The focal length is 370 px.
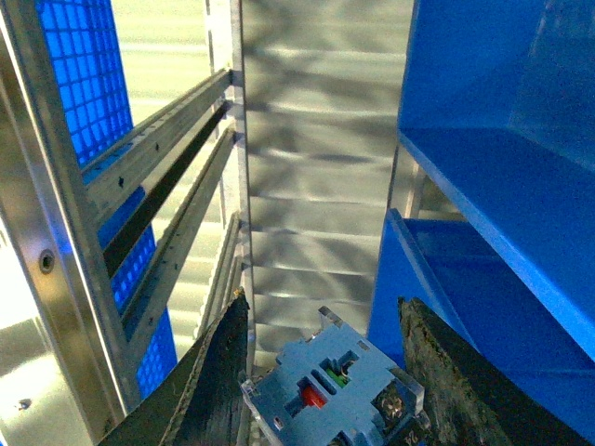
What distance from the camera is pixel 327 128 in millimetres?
939

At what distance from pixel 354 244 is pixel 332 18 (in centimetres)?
59.6

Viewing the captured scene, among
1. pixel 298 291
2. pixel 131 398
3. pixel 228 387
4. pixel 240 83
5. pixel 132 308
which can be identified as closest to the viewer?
pixel 228 387

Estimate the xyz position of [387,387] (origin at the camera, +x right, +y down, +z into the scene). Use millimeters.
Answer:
(21, 37, 85)

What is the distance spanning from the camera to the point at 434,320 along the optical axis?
8.4cm

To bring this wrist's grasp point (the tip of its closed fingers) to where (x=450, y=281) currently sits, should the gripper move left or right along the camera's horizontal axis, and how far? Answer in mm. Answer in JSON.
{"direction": "right", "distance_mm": 160}

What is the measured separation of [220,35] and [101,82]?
54.5cm

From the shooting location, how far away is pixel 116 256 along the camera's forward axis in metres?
0.344

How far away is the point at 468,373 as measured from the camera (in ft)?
0.227

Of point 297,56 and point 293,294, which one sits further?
point 293,294

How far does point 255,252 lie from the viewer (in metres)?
1.136

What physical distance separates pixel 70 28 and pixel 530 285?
1.282 feet

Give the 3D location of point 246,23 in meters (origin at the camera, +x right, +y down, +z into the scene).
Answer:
(-0.114, -0.464, 0.836)

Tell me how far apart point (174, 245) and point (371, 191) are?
2.130ft

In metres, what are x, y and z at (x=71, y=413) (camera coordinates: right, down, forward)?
(-0.151, 0.125, 0.246)

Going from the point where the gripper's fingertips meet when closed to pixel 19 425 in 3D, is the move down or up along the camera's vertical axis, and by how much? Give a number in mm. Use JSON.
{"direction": "down", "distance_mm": 114}

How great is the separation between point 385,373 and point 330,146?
2.990 ft

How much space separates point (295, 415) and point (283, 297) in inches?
45.00

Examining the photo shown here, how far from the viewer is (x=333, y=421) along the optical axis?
3.20 inches

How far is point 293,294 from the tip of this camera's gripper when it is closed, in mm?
1116

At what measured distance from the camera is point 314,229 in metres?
1.088

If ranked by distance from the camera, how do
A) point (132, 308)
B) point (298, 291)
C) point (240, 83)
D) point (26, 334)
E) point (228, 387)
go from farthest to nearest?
point (298, 291) > point (240, 83) > point (132, 308) > point (26, 334) > point (228, 387)

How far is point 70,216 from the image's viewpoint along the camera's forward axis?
0.198m

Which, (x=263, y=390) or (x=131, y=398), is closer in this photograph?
(x=263, y=390)

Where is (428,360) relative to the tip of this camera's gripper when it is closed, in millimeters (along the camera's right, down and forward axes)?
(20, 6, -21)

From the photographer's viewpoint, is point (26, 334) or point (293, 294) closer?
point (26, 334)

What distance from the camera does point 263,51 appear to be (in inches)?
33.93
